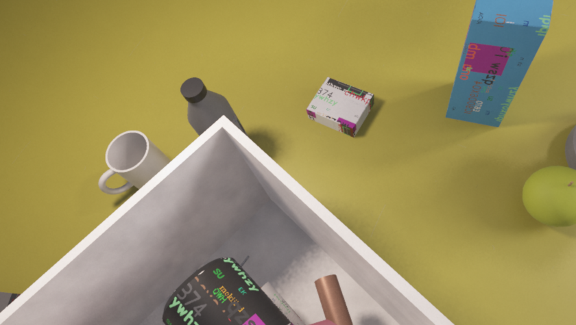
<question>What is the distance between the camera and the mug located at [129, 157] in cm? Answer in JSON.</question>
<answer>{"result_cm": 66.4}</answer>
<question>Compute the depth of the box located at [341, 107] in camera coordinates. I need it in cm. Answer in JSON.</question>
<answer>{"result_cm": 63.7}</answer>
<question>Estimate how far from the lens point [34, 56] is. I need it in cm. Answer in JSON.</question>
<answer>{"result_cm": 87.3}</answer>
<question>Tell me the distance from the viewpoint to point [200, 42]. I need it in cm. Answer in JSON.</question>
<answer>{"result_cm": 79.5}</answer>
